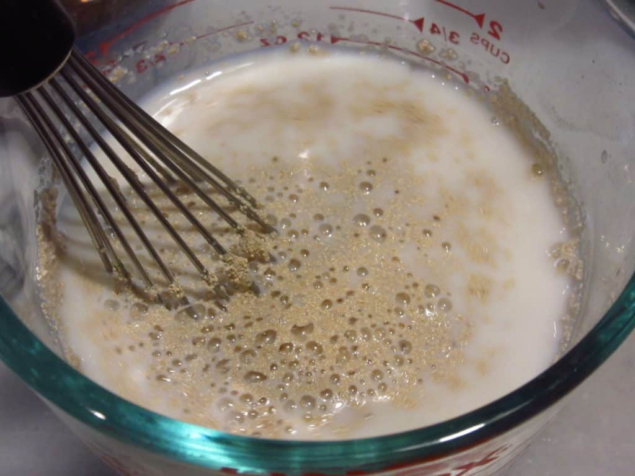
the white liquid located at x=353, y=132 measured width (inches) = 3.9
camera range to the white liquid located at x=353, y=132 (inches) = 9.0
